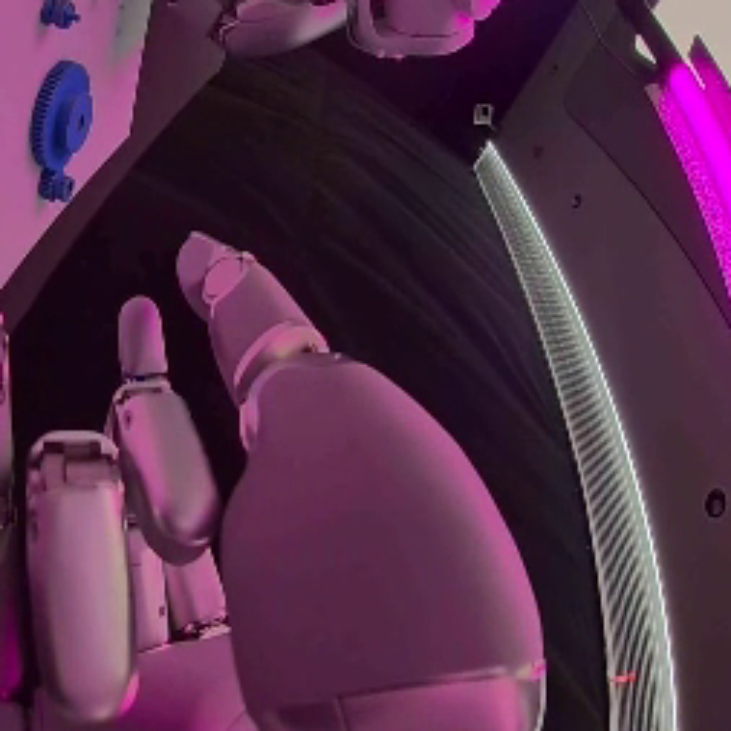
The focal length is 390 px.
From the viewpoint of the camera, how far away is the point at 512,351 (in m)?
1.816

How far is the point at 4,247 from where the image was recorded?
167 mm

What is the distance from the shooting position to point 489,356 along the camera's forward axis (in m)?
1.599

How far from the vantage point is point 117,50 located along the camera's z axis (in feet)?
0.756

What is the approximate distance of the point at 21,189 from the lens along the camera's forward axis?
0.551ft

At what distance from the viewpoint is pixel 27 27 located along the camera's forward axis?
118 mm
